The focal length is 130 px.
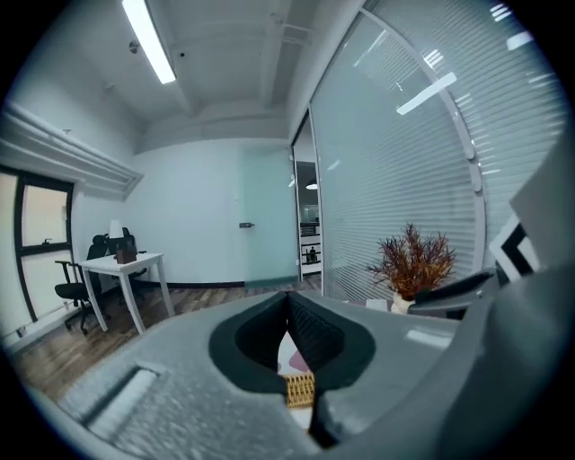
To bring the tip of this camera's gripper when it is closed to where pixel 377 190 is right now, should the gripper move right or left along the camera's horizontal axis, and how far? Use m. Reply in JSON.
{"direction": "right", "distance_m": 0.452}

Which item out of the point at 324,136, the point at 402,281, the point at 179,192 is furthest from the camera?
the point at 179,192

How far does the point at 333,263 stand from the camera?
3.482ft

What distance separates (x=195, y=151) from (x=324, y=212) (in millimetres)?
2342

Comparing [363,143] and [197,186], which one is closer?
[363,143]

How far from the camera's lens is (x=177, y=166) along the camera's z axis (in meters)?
1.83

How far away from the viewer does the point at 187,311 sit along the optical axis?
51.58 inches

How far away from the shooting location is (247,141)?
6.673 ft

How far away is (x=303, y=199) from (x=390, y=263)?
2.09m

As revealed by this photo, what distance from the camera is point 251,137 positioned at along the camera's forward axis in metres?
2.06

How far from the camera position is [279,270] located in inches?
84.06

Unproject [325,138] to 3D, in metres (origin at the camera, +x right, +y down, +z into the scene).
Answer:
(0.333, -0.777, 1.032)

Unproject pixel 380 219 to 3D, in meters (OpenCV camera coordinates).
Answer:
(0.469, -0.043, 0.606)

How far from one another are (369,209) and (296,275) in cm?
177.8

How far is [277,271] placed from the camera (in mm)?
2127

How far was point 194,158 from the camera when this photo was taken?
187.9 centimetres

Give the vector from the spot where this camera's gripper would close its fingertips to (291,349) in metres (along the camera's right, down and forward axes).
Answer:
(0.002, 0.231, 0.147)

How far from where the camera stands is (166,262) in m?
1.82

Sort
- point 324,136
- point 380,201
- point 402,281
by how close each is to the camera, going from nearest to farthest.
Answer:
point 402,281
point 380,201
point 324,136

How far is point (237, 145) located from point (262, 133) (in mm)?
494

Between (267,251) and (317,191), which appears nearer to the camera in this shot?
(317,191)

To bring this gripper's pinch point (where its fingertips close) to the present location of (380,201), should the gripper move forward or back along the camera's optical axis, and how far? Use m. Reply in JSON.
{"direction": "forward", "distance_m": 0.487}

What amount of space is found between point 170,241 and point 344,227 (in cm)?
251.9

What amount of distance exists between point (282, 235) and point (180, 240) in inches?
66.36

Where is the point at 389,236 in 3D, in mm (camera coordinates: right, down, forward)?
(484, 41, 555)

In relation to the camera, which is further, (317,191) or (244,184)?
(244,184)

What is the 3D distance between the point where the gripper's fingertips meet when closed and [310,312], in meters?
0.03
